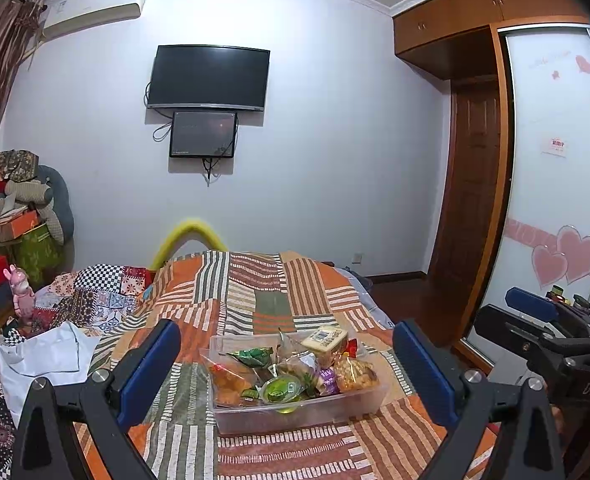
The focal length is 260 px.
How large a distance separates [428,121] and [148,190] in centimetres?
233.2

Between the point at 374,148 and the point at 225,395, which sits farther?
the point at 374,148

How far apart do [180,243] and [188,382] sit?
134.5cm

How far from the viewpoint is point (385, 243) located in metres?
2.156

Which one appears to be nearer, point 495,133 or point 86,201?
point 86,201

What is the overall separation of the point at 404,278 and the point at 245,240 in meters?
1.582

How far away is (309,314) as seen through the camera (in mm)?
741

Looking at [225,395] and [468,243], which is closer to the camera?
[225,395]

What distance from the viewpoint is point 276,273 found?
895 millimetres

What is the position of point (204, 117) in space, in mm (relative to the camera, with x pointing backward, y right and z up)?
(-1330, -528, 724)

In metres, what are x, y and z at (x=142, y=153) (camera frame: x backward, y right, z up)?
(-1.329, -0.933, 0.544)

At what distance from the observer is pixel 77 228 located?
50.08 inches

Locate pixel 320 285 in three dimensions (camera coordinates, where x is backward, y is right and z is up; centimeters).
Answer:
(-84.6, 8.4, -15.1)

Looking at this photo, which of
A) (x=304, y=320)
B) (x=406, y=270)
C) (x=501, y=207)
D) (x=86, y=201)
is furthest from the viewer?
(x=406, y=270)

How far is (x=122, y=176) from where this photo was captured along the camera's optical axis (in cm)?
131.9

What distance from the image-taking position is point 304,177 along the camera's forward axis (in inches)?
68.17

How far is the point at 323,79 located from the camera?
1.554 m

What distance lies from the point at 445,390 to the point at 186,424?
372 millimetres

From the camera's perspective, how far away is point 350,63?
1.576 metres

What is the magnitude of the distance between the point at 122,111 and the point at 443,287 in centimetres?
290.3

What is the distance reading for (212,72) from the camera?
4.142 feet

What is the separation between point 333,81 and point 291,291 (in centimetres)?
153.4

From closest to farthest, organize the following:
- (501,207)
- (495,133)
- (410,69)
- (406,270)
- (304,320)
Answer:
1. (304,320)
2. (501,207)
3. (495,133)
4. (410,69)
5. (406,270)
